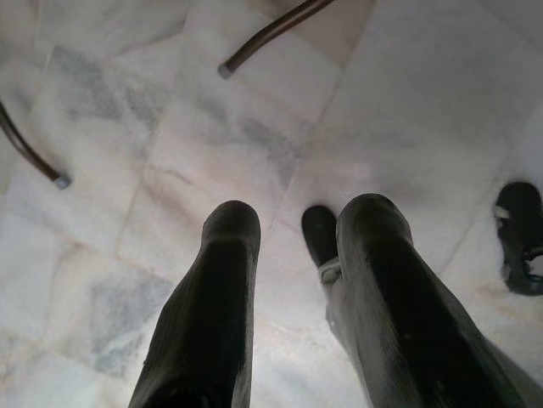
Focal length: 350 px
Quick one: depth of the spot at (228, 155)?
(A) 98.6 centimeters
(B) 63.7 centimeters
B
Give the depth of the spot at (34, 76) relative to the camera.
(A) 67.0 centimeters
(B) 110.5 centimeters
A
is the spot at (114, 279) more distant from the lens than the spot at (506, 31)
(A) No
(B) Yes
B
